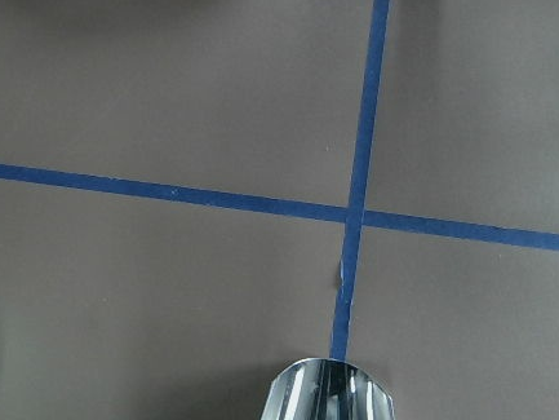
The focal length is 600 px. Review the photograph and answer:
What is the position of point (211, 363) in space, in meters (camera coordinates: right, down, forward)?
(-0.044, 0.098, 0.381)

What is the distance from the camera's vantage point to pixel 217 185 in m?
0.39

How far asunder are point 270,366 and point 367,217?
0.367 ft

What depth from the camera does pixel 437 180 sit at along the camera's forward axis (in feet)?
1.25

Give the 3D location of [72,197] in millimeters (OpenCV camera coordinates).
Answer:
(-138, -9, 395)

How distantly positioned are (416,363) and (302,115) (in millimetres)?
172

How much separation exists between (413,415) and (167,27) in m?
0.30

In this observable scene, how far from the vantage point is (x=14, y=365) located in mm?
388

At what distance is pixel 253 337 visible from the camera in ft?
1.25

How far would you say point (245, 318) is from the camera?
1.253ft

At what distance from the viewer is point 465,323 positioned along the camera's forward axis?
1.228 feet

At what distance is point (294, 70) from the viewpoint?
1.288 ft

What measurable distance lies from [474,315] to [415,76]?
0.508 ft

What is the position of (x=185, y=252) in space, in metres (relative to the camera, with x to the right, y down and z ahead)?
(-0.061, 0.028, 0.388)

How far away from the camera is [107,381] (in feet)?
1.26

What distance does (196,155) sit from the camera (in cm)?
39.2

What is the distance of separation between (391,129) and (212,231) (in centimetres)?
13.3

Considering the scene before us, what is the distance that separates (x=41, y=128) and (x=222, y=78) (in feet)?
0.42
